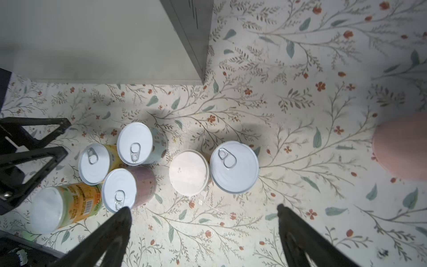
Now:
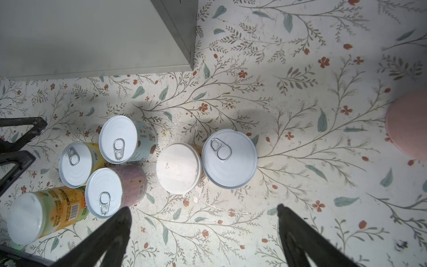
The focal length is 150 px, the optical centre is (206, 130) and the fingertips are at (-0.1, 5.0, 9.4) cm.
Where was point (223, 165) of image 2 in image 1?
[228, 172]
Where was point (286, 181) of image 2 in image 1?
[283, 190]
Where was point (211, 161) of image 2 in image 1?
[218, 168]
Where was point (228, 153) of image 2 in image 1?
[233, 162]
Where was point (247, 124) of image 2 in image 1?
[250, 136]
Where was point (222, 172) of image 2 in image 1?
[227, 179]
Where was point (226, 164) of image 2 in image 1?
[231, 172]
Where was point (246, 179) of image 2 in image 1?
[249, 186]
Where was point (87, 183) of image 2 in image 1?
[104, 181]
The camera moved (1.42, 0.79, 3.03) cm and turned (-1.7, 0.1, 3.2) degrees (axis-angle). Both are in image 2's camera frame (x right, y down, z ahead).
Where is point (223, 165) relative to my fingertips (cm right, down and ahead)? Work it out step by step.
In image 1: (228, 172)
Lens distortion: small
Without the rotation = (228, 172) rotated by (1.7, -0.1, -3.2) degrees = (230, 166)
Disparity in x = 230 - 223 = 7 px, too small to triangulate
Depth ≈ 20.2 cm
Right of the camera ≈ 2.3 cm
Down from the camera ≈ 4.5 cm
From the fingertips = (right, down, depth) - fingertips = (2.3, 4.5, 20.2) - (-0.1, 5.0, 9.4) = (2.4, -0.5, 10.8) cm
Between the fingers? no
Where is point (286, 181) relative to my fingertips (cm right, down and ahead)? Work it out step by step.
In image 1: (283, 190)
Lens distortion: small
Without the rotation = (283, 190) rotated by (1.7, -0.1, -3.2) degrees = (285, 181)
Disparity in x = 285 - 286 = -1 px, too small to triangulate
Depth ≈ 23.5 cm
Right of the camera ≈ 12.6 cm
Down from the camera ≈ 7.6 cm
From the fingertips = (right, down, depth) - fingertips = (12.6, 7.6, 23.5) - (-0.1, 5.0, 9.4) = (12.7, 2.6, 14.1) cm
Between the fingers? no
